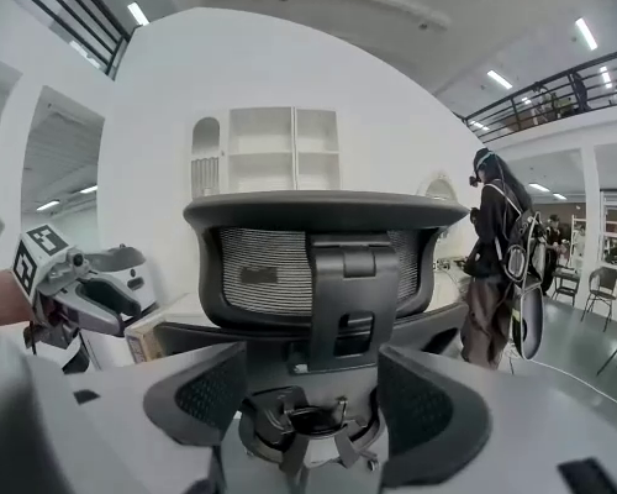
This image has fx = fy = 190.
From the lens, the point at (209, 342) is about 193 millimetres away.
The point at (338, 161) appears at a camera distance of 1105 millimetres.
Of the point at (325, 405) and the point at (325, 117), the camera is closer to the point at (325, 405).
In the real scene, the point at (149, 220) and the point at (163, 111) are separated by 895 millimetres, point to point.
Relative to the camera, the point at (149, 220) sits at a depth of 1178 millimetres.
